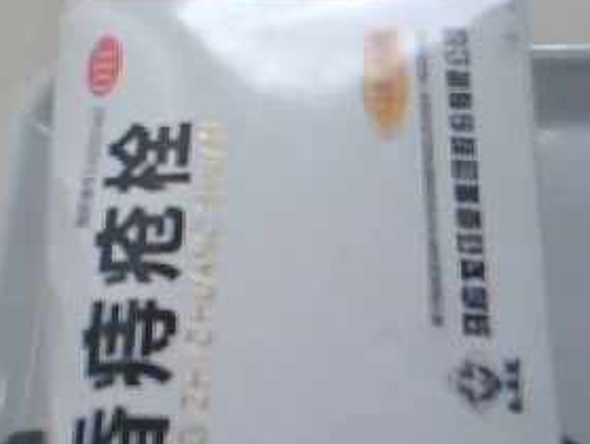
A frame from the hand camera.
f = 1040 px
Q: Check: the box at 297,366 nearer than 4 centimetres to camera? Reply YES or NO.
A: NO
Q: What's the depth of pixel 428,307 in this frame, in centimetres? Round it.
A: 10 centimetres
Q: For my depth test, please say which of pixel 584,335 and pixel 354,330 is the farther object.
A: Pixel 584,335
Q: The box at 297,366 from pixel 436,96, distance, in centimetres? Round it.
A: 3 centimetres
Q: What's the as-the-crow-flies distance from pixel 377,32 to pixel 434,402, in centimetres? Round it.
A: 4 centimetres
